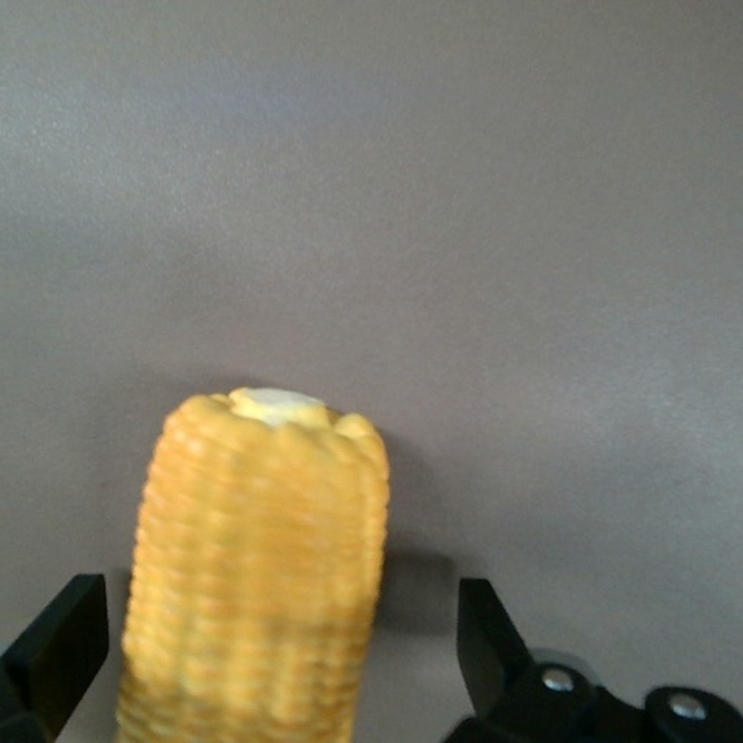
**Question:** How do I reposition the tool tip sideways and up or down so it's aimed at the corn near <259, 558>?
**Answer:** Left: 0.3 cm, up: 3.0 cm.

